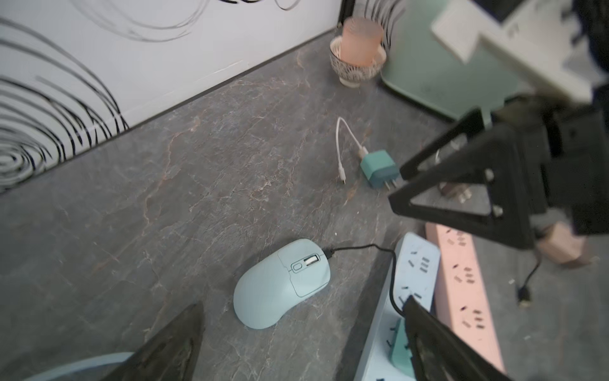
Query: Find the left/right offset of the blue power strip seen at <417, 253> relative to the tips of the gripper. Report lengths in mm.
Result: right: 134 millimeters
Query: Would you say the mouse is left or right of the gripper?
Result: left
Query: Looking at the gripper, is the pink power strip seen at <460, 295> off to its left or its right?
Result: right
Query: What forward advance puts the fingertips level with the blue power strip seen at <417, 253>? Report lengths in mm.
Result: approx. 129 millimeters
Query: Compute the depth of the pink power strip seen at <460, 295> in camera coordinates. Report lengths in mm.
Result: approx. 227 millimeters
